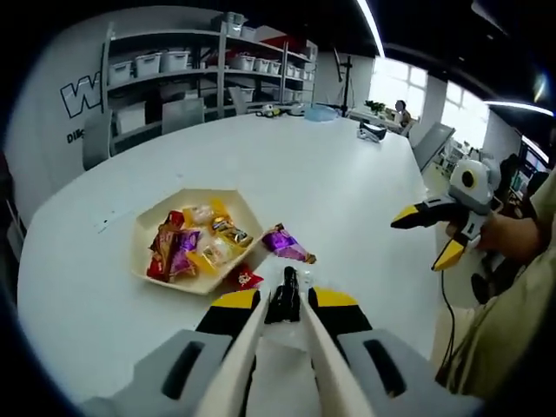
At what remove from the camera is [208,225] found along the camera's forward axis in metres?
0.274

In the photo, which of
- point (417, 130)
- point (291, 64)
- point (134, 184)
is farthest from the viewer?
point (417, 130)

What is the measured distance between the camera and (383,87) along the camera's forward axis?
3716mm

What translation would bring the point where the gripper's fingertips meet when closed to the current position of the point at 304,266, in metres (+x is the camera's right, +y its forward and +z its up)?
(0.033, 0.115, -0.028)

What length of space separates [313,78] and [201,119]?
11.209 ft

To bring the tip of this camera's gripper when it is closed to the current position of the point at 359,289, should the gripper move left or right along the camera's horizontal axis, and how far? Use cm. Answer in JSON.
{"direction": "right", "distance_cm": 10.5}

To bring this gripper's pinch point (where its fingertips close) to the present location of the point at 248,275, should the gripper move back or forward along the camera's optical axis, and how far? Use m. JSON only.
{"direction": "forward", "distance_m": 0.080}

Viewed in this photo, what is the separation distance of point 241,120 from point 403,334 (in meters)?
1.216

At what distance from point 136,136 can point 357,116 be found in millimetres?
3425

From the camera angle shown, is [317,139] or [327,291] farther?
[317,139]

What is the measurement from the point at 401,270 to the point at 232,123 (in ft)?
3.452

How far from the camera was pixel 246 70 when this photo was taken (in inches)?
83.68

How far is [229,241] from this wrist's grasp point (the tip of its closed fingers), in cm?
13.9

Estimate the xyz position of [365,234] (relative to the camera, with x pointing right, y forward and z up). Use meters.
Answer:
(0.147, 0.298, -0.046)

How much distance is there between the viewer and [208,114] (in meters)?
2.150

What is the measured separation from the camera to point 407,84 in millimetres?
3303

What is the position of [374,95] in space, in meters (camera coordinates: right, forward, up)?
(2.626, 3.970, 3.166)

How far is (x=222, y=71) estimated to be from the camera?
182.0 cm

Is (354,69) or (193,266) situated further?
(354,69)

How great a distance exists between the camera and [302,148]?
630mm

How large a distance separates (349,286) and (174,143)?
80.7 centimetres

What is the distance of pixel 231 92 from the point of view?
169.8cm

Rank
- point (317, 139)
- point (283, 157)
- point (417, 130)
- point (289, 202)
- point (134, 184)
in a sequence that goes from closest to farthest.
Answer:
point (289, 202) < point (134, 184) < point (283, 157) < point (317, 139) < point (417, 130)

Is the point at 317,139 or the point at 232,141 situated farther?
the point at 317,139

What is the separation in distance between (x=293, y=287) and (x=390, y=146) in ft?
3.430

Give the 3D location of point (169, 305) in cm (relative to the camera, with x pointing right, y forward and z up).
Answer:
(-13.8, 17.1, -11.9)

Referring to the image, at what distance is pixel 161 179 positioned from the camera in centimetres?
40.8
